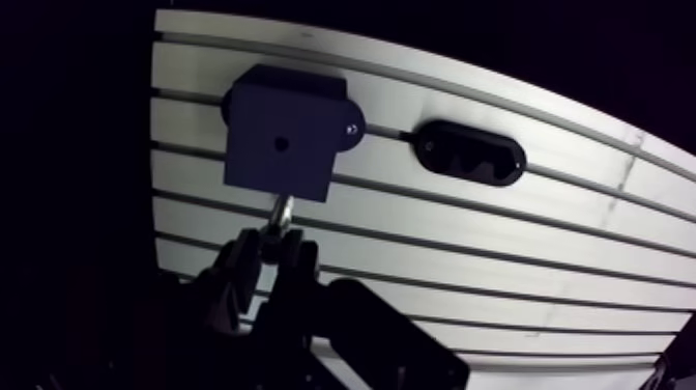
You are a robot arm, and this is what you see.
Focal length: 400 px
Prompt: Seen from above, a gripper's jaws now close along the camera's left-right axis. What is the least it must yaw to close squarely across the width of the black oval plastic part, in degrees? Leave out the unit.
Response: 85

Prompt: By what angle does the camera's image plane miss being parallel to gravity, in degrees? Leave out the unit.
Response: 63

